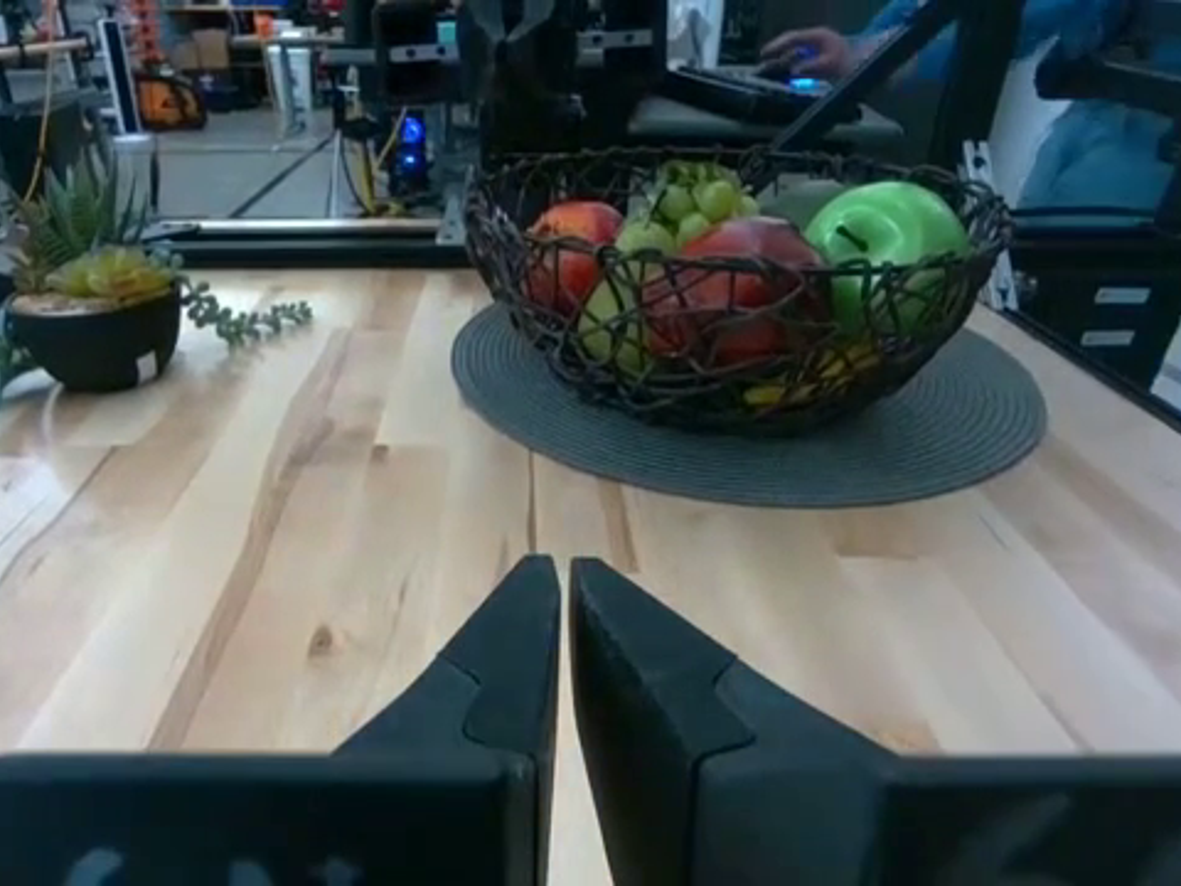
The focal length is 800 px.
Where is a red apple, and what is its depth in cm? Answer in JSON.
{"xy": [699, 303], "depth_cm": 40.0}
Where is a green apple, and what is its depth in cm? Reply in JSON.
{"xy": [886, 225], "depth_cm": 41.3}
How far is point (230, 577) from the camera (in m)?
0.367
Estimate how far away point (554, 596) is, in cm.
9.1
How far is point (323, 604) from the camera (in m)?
0.350
